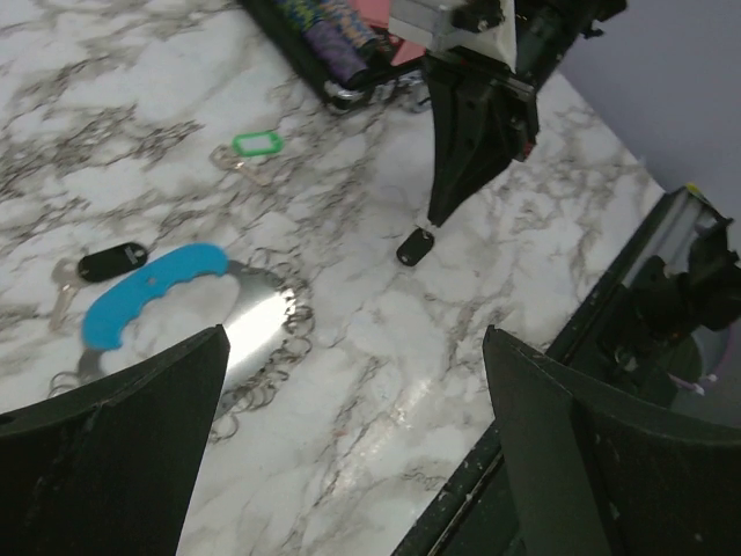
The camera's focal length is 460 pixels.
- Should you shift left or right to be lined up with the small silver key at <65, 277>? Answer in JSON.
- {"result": "left"}
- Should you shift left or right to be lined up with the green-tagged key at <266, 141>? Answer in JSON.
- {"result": "left"}
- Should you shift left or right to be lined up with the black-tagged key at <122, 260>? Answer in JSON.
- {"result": "left"}
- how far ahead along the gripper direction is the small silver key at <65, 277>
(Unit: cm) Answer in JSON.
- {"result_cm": 12.5}
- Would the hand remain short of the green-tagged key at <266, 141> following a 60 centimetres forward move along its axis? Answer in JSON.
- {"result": false}
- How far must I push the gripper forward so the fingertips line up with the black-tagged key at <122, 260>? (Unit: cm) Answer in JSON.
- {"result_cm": 14.7}
